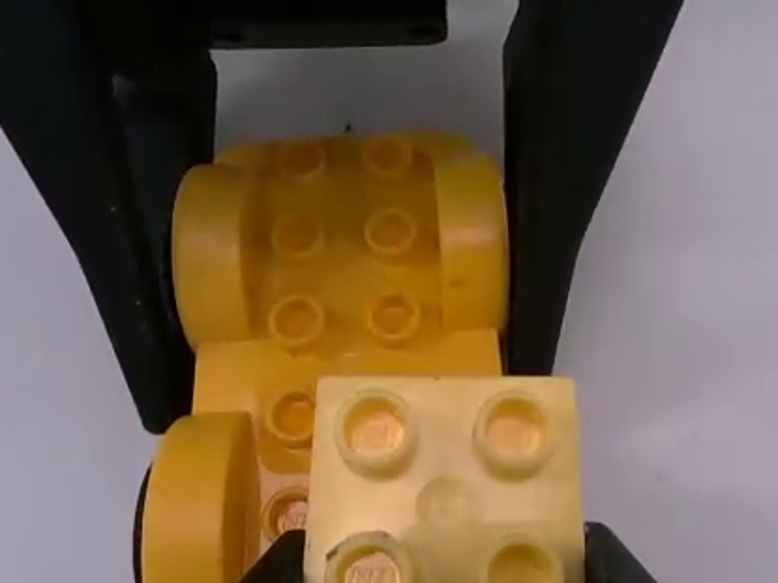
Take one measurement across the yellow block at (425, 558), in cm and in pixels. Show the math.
Real size ~ 3.1 cm
Opposite edges: (306, 558), (582, 558)
Size in pixels = 582 - 306 = 276 px
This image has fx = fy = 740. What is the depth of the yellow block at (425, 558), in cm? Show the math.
Depth = focal length * real size / size in pixels = 740 * 3.1 / 276 = 8.3 cm
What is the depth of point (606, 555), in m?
0.082
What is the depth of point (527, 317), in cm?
11.8
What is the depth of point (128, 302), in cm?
11.4
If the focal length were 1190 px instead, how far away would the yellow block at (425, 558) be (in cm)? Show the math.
Depth = focal length * real size / size in pixels = 1190 * 3.1 / 276 = 13.4 cm
